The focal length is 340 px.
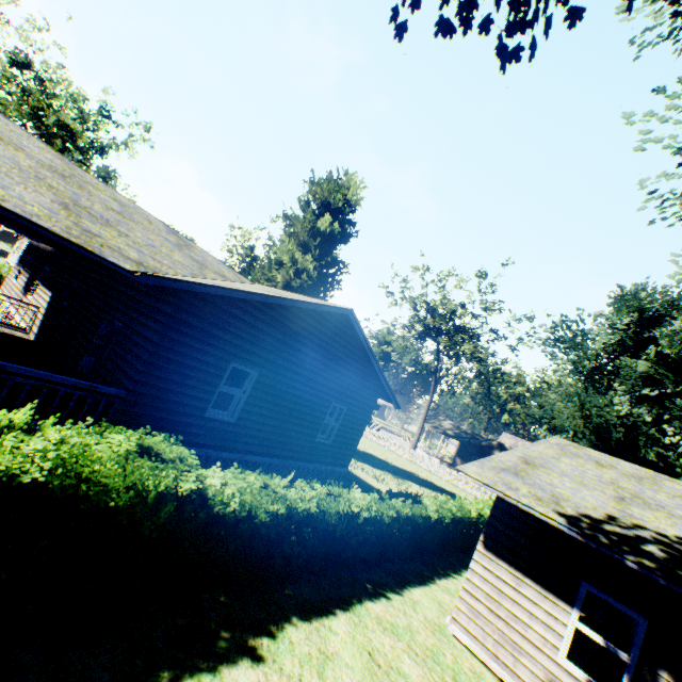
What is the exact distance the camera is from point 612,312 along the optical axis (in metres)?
20.7

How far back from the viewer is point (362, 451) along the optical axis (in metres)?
30.5

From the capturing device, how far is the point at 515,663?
7.17 meters

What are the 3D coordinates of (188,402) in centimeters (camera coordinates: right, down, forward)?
(-388, 155, 865)

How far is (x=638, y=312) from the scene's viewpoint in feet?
58.1

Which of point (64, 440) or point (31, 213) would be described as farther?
point (31, 213)

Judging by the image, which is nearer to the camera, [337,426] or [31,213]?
[31,213]

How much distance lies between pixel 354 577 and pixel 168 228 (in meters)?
12.1

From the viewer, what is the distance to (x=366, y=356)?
45.4 feet

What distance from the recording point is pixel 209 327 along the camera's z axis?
8.56 metres

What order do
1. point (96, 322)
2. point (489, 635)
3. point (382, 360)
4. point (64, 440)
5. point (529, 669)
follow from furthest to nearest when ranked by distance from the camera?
point (382, 360) → point (96, 322) → point (489, 635) → point (529, 669) → point (64, 440)

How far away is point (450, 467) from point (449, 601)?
1515 inches

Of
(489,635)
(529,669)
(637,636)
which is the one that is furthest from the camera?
(489,635)

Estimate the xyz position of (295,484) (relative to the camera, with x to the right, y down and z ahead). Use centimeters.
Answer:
(-106, 335, 797)

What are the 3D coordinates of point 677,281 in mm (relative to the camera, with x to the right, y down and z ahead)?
(21506, -3783, 21812)

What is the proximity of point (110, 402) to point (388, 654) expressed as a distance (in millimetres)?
7768

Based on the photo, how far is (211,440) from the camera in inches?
373

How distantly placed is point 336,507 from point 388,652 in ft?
8.85

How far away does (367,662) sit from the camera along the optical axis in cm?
601

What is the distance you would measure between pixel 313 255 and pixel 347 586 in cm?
2104

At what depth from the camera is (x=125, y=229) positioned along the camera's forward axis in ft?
26.9

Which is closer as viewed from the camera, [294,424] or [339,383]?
[294,424]

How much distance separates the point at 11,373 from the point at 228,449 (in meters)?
5.75
